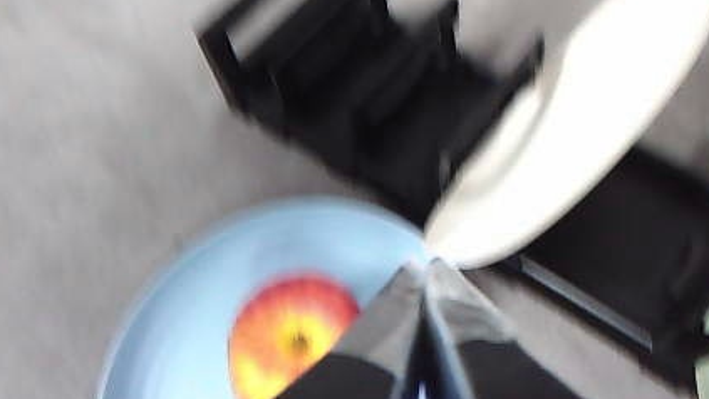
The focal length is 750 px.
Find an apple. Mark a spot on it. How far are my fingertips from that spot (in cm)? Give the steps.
Where the fingertips would meet: pixel (423, 282), depth ≈ 13.4 cm
Apple: pixel (300, 314), depth ≈ 35.9 cm
Forward = object depth - fingertip depth = 35.9 - 13.4 = 22.5 cm
Right of the fingertips ≈ -5.8 cm
Down from the fingertips ≈ 5.8 cm
Straight-line distance = √(forward² + right² + down²) = √(22.5² + (-5.8)² + 5.8²) = 23.9 cm
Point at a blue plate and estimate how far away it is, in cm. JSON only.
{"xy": [166, 366], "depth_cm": 40.2}
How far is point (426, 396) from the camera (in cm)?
11.2
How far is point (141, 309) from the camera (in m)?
0.403
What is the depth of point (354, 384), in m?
0.088
